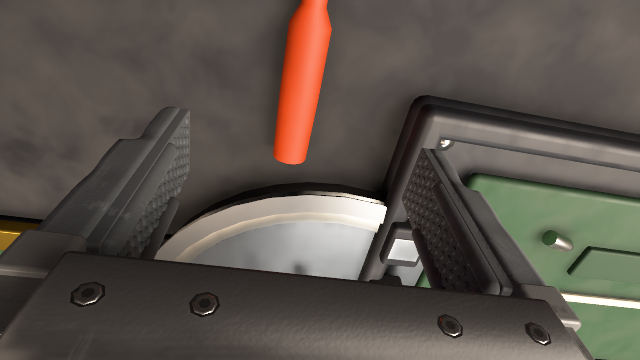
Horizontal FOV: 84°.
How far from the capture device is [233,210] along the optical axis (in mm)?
245

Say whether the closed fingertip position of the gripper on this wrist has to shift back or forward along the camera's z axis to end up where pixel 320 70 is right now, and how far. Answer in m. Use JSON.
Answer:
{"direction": "forward", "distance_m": 0.051}

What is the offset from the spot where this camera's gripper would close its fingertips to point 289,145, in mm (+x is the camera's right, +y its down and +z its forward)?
(-13, -12, 71)

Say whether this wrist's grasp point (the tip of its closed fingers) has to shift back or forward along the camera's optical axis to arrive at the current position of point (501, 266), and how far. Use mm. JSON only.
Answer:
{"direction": "back", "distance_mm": 56}

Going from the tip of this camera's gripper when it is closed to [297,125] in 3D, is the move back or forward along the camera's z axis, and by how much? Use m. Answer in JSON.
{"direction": "forward", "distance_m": 0.063}

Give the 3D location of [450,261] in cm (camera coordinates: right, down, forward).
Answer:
(4.2, 2.7, 11.7)

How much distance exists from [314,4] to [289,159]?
0.298 ft

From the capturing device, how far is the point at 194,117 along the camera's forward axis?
23.4 centimetres

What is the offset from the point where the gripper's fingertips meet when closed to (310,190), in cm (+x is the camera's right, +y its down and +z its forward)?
(0.0, 1.7, 9.6)

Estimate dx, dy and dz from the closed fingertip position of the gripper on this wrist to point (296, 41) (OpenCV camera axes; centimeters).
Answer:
(-0.6, -6.5, 3.9)

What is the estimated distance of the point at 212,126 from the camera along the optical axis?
23.8 centimetres

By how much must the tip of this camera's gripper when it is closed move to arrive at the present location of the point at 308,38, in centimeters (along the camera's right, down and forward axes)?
(0.0, -6.6, 3.7)

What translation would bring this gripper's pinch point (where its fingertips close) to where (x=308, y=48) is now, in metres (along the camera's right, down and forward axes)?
(0.000, -0.061, 0.040)

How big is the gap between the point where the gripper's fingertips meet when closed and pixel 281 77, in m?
0.089

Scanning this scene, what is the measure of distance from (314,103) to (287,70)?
25 mm

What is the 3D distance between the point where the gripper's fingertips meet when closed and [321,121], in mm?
91

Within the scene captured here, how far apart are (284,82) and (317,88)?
19mm

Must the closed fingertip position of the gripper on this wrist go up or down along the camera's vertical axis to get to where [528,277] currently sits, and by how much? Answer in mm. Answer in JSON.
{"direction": "down", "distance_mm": 35}

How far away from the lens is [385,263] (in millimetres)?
260

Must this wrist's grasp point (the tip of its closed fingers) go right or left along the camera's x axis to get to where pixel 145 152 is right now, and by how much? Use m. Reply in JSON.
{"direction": "left", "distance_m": 0.046}
